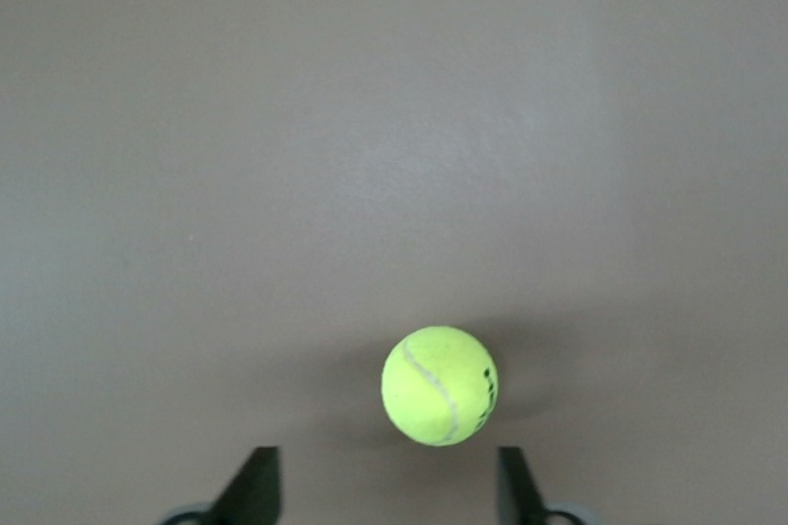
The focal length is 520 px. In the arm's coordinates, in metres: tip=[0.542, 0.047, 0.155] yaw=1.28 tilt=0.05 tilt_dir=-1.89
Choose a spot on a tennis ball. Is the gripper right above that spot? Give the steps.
Tennis ball: at (440, 384)
Spot straight below the gripper: (410, 377)
Error right in the picture ~ 0.015 m
Error up in the picture ~ -0.003 m
Picture right, in the arm's axes = (cos(yaw), sin(yaw)) = (cos(1.28), sin(1.28)) = (0.287, 0.958)
Picture up, in the arm's axes = (-sin(yaw), cos(yaw)) = (-0.958, 0.287)
Move = error right * picture right + error up * picture up = 0.015 * (0.287, 0.958) + (-0.003) * (-0.958, 0.287) = (0.007, 0.014) m
Target = tip + move = (0.542, 0.047) + (0.007, 0.014) = (0.549, 0.061) m
Length of the move = sqrt(0.007**2 + 0.014**2) = 0.016 m
Lined up (within 0.02 m)? 0.016 < 0.02, so yes
